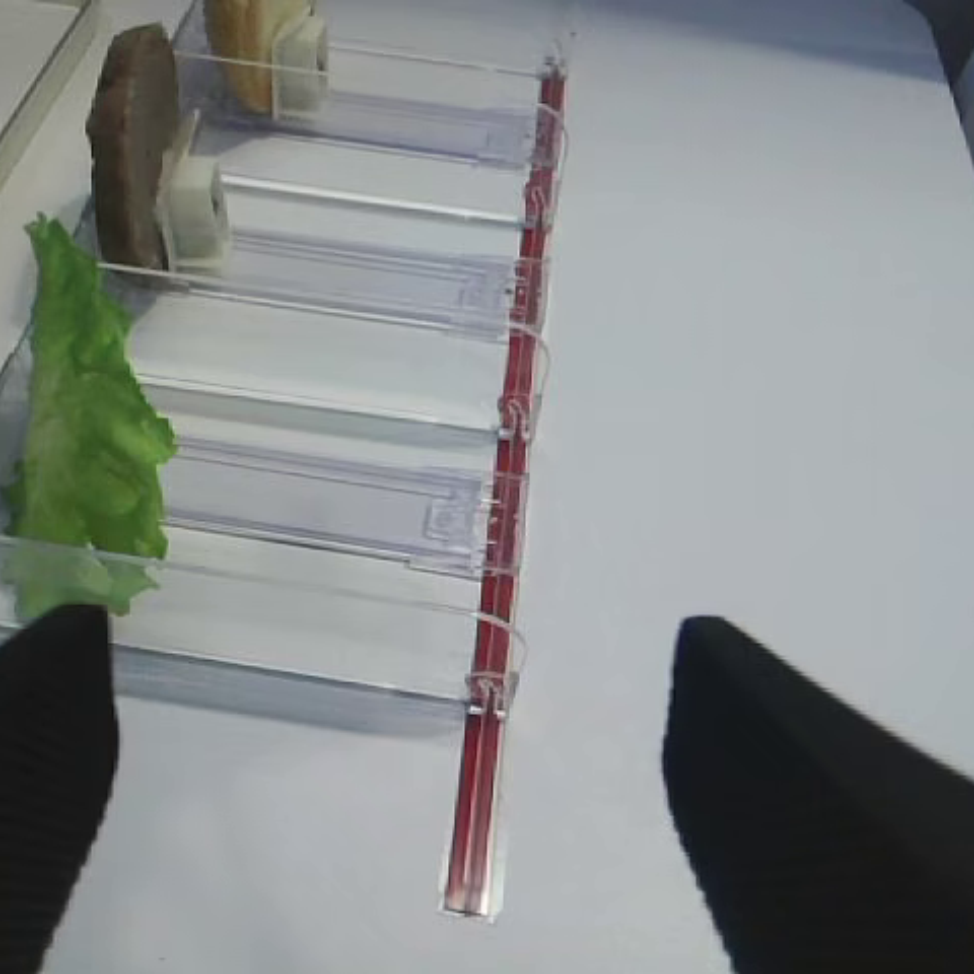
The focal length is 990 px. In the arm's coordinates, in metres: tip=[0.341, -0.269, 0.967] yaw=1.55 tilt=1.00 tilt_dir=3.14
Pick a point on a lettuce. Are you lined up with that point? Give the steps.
Lettuce: at (86, 488)
Spot straight below the gripper: (417, 928)
Error right in the image ~ -0.089 m
Error up in the image ~ 0.101 m
Image right, in the arm's axes = (cos(yaw), sin(yaw)) = (cos(1.55), sin(1.55)) = (0.021, 1.000)
Image up, in the arm's axes = (-sin(yaw), cos(yaw)) = (-1.000, 0.021)
Move = error right * image right + error up * image up = -0.089 * (0.021, 1.000) + 0.101 * (-1.000, 0.021) = (-0.103, -0.087) m
Goal = tip + move = (0.341, -0.269) + (-0.103, -0.087) = (0.238, -0.356) m
Distance to move = sqrt((-0.103)**2 + (-0.087)**2) = 0.135 m
Lined up (within 0.02 m)? 0.135 >= 0.02, so no
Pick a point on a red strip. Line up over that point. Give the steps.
Red strip: at (483, 731)
Spot straight below the gripper: (417, 928)
Error right in the image ~ 0.021 m
Error up in the image ~ 0.053 m
Image right, in the arm's axes = (cos(yaw), sin(yaw)) = (cos(1.55), sin(1.55)) = (0.021, 1.000)
Image up, in the arm's axes = (-sin(yaw), cos(yaw)) = (-1.000, 0.021)
Move = error right * image right + error up * image up = 0.021 * (0.021, 1.000) + 0.053 * (-1.000, 0.021) = (-0.053, 0.022) m
Goal = tip + move = (0.341, -0.269) + (-0.053, 0.022) = (0.288, -0.247) m
Distance to move = sqrt((-0.053)**2 + 0.022**2) = 0.057 m
Lined up before the move (within 0.02 m)? 0.057 >= 0.02, so no
